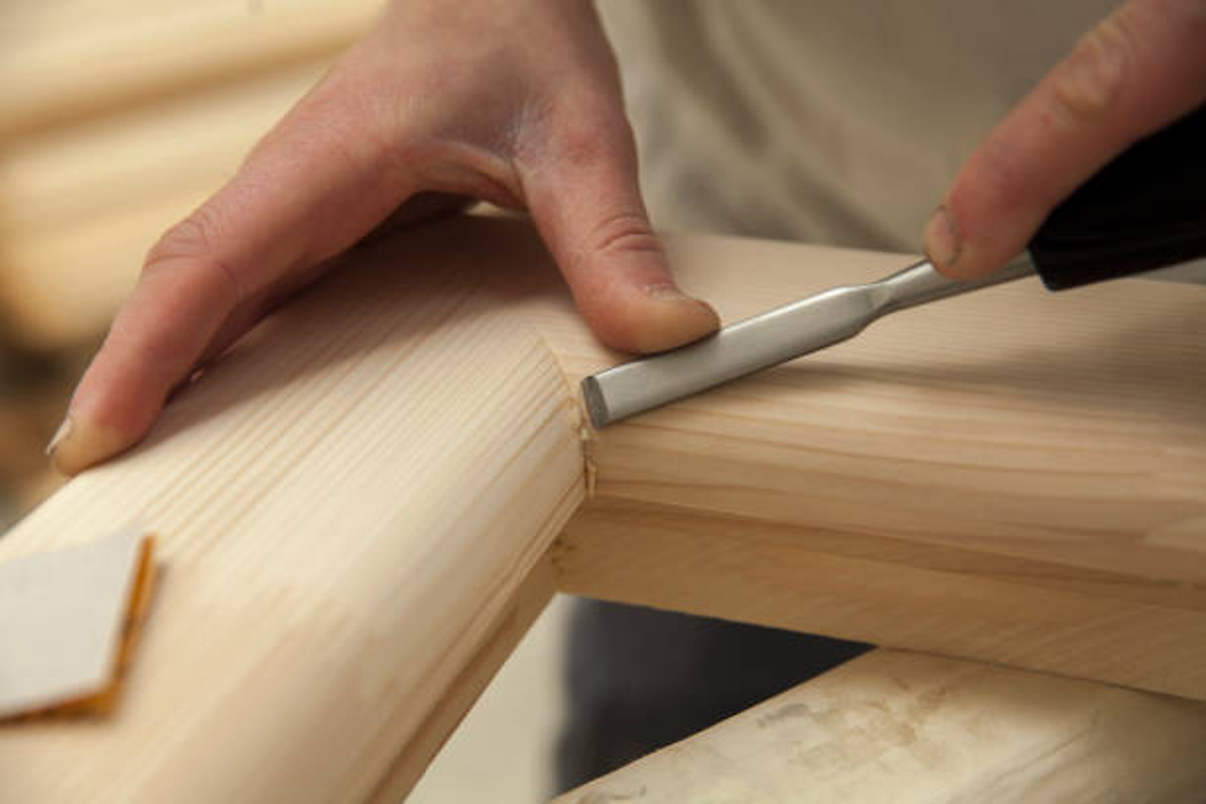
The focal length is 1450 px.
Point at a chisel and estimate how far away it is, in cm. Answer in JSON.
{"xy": [1061, 255], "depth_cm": 38.9}
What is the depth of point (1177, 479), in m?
0.390
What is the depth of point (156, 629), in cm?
33.7
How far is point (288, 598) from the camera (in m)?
0.346
